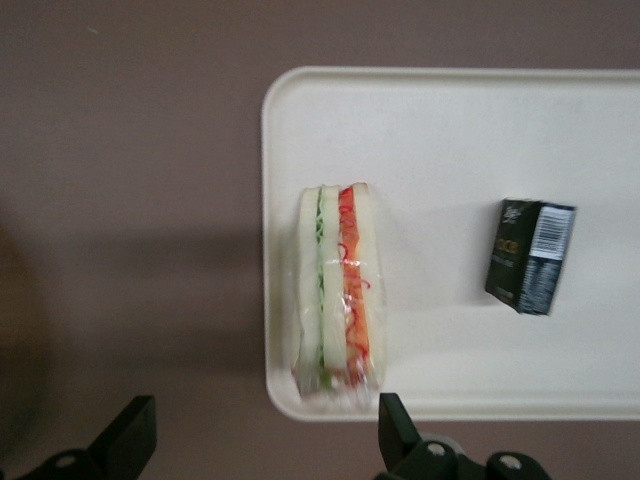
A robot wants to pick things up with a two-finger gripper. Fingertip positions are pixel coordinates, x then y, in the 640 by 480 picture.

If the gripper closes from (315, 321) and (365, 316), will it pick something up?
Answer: No

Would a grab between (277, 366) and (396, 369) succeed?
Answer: Yes

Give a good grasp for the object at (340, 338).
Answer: [[282, 284], [397, 282]]

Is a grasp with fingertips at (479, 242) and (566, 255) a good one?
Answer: Yes

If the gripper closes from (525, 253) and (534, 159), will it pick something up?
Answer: No

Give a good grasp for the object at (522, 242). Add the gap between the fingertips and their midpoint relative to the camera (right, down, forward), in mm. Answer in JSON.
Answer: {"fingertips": [[512, 311], [539, 193]], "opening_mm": 86, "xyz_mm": [145, 6, 275]}

